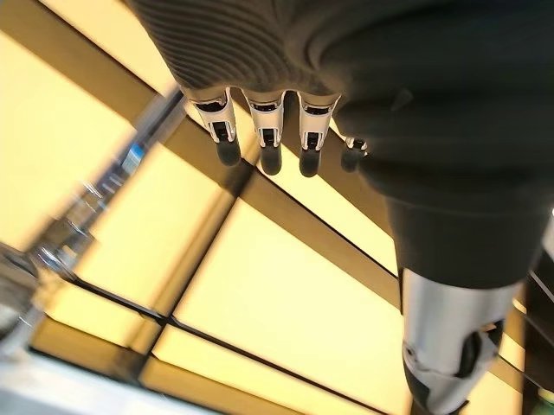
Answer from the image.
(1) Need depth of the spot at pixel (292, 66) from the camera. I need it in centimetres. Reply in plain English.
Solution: The distance from the camera to the spot at pixel (292, 66) is 7.3 centimetres.
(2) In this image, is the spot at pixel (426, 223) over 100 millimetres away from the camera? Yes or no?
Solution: no
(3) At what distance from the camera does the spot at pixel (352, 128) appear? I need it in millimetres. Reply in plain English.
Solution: The spot at pixel (352, 128) is at a depth of 64 millimetres.
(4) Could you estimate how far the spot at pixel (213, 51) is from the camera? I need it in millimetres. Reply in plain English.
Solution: In this image, the depth of the spot at pixel (213, 51) is roughly 74 millimetres.
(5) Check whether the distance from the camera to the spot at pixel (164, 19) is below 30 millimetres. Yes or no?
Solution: no
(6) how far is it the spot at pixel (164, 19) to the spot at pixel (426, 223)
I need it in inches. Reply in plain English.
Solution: The vector from the spot at pixel (164, 19) to the spot at pixel (426, 223) has a length of 3.2 inches.
